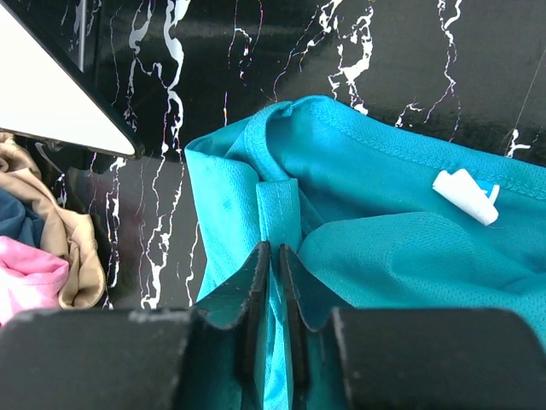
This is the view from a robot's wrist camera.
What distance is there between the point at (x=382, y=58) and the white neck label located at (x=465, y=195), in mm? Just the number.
78
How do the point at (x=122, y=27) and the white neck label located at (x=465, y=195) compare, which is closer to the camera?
white neck label located at (x=465, y=195)
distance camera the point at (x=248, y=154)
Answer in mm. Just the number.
172
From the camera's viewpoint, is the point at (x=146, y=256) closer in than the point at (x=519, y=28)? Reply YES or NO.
NO.
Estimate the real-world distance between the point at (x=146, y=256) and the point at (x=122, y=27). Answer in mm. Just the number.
185
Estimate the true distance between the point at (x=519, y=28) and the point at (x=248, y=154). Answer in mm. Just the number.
128
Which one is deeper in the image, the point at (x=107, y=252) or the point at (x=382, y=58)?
point at (x=107, y=252)
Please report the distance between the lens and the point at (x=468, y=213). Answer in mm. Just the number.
143
